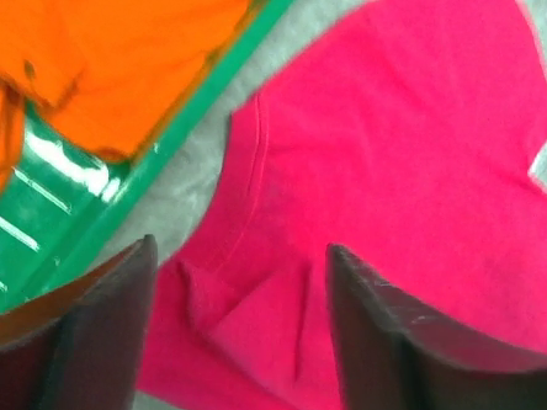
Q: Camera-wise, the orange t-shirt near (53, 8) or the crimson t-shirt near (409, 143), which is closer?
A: The orange t-shirt is in front.
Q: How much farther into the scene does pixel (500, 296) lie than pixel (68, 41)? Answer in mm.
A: Roughly 162mm.
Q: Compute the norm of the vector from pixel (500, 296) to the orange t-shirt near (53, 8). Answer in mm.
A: roughly 401mm
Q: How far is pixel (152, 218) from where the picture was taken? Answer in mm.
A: About 291mm.
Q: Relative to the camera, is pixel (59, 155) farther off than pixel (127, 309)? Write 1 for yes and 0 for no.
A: 1
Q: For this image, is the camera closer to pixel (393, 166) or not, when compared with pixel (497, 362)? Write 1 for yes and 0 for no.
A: 0
